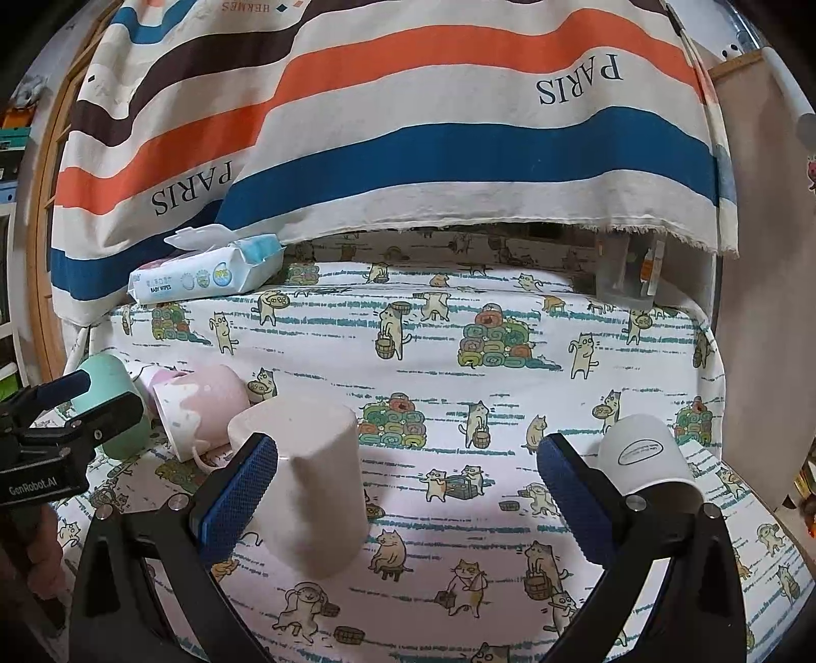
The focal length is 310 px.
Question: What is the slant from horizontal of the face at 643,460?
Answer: around 28°

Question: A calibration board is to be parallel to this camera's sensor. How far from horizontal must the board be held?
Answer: around 76°

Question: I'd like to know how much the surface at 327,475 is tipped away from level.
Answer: around 90°

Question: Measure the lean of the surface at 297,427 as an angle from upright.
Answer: around 89°

